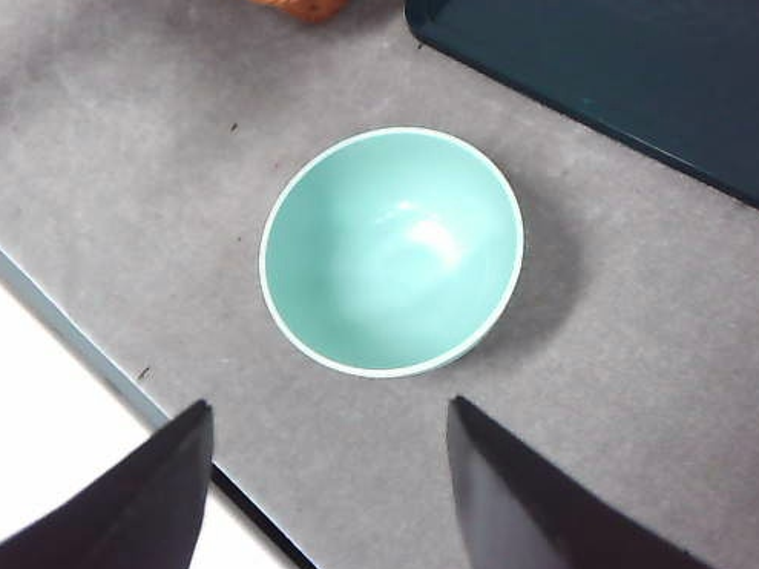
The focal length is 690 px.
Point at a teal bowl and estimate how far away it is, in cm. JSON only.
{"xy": [391, 246], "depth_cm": 36.4}
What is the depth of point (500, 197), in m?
0.309
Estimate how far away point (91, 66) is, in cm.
48.8
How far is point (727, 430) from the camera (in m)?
0.291
